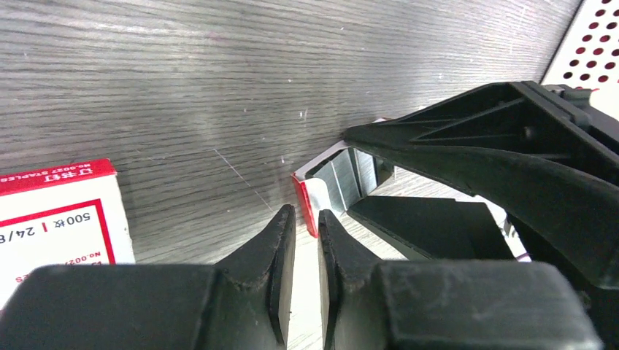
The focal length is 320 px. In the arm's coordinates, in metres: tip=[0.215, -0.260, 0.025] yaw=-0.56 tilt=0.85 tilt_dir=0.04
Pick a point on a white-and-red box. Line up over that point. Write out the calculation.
White-and-red box: at (63, 219)
Going straight down, the gripper lands at: (286, 204)
Gap right in the image ≈ -0.086 m
Gap up in the image ≈ 0.033 m (as if seen from straight overhead; perspective puts the point's pixel below the landing spot)
Image right, in the arm's axes = (cos(yaw), sin(yaw)) = (cos(-0.56), sin(-0.56)) = (0.847, -0.531)
Image up, in the arm's axes = (-sin(yaw), cos(yaw)) = (0.531, 0.847)
Move = gap right × image right + gap up × image up = -0.086 × (0.847, -0.531) + 0.033 × (0.531, 0.847) = (-0.055, 0.074) m
Target = tip + move = (0.215, -0.260) + (-0.055, 0.074) = (0.160, -0.186) m
Length of the move = √((-0.055)² + 0.074²) = 0.092 m
Lined up before the move (within 0.02 m)? 0.092 ≥ 0.02, so no
